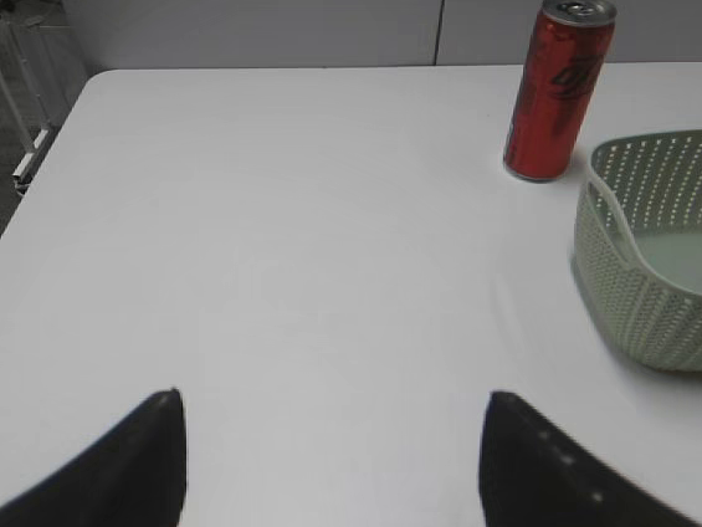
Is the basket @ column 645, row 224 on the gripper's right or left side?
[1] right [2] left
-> 1
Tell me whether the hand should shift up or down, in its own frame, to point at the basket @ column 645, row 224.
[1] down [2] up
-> 1
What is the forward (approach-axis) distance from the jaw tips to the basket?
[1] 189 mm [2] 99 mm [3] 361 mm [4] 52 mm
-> 3
